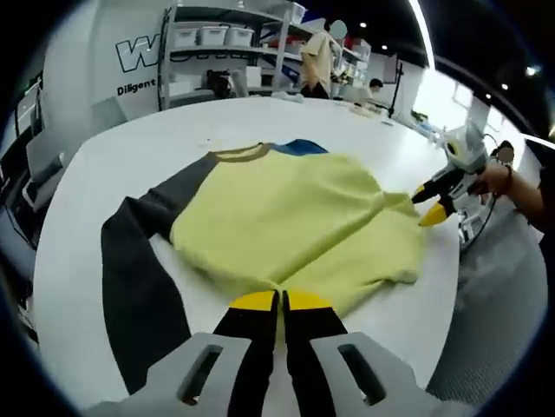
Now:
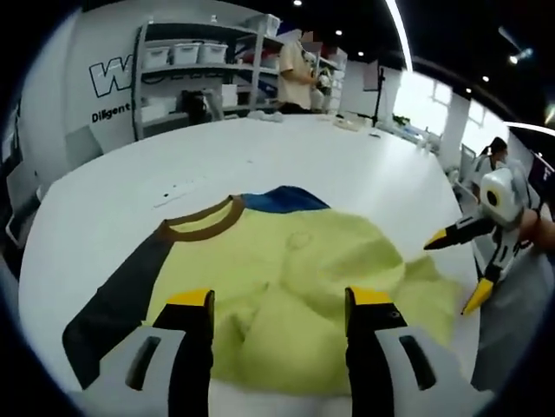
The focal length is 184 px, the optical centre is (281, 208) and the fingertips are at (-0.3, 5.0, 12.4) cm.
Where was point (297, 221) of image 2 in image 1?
[307, 160]
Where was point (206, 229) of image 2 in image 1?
[242, 157]
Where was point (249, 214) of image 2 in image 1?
[273, 153]
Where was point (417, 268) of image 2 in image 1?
[395, 201]
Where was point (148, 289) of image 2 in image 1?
[195, 186]
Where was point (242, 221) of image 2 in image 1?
[268, 156]
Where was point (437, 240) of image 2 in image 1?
[418, 193]
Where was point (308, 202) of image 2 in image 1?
[315, 150]
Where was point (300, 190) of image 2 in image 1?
[311, 142]
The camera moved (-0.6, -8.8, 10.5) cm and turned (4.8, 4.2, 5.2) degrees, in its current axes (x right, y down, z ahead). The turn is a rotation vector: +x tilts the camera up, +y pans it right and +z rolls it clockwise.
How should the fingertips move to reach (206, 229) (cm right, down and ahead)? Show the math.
Match in image 1: (242, 157)
Lens distortion: too large to triangulate
Depth by eye: about 23.3 cm
Right of the camera: about -10.1 cm
Down from the camera: about 2.9 cm
Offset = (right, down, depth) - fingertips = (-10.1, 2.9, 23.3) - (-0.3, 5.0, 12.4) = (-9.8, -2.1, 10.9) cm
Would closing now pinch that exact spot? no
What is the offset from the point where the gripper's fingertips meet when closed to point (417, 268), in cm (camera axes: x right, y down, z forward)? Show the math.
Match in image 1: (395, 201)
Lens distortion: too large to triangulate
Depth by eye: about 20.0 cm
Right of the camera: about 19.5 cm
Down from the camera: about 8.6 cm
Offset = (right, down, depth) - fingertips = (19.5, 8.6, 20.0) - (-0.3, 5.0, 12.4) = (19.8, 3.6, 7.6) cm
Would closing now pinch that exact spot? no
